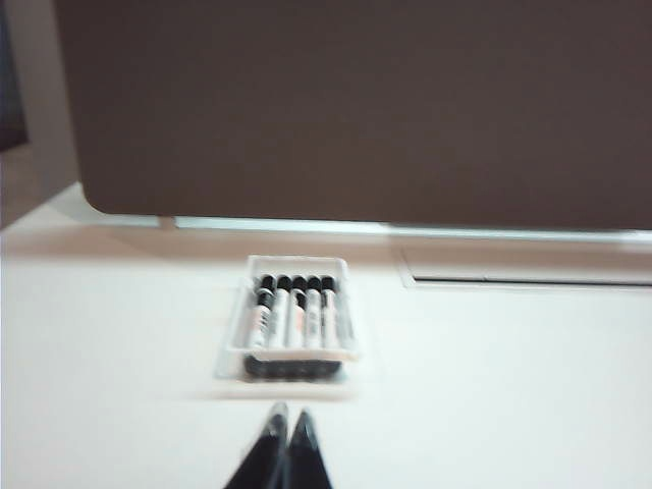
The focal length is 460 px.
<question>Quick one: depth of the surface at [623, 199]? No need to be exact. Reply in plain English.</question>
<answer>Estimated at 25 in.</answer>
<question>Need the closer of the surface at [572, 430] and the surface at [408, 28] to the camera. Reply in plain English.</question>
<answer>Pretty sure it's the surface at [572, 430].</answer>
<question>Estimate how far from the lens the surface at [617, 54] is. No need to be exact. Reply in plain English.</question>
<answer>Roughly 21 in.</answer>
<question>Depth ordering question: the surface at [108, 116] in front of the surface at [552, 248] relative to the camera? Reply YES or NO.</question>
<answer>YES</answer>
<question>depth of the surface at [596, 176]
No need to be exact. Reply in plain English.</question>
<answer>24 in, roughly.</answer>
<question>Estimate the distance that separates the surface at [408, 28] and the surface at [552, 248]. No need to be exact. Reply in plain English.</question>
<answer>About 14 in, straight-line.</answer>
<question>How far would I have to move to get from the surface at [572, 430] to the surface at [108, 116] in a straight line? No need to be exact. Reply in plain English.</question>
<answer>Close to 22 in.</answer>
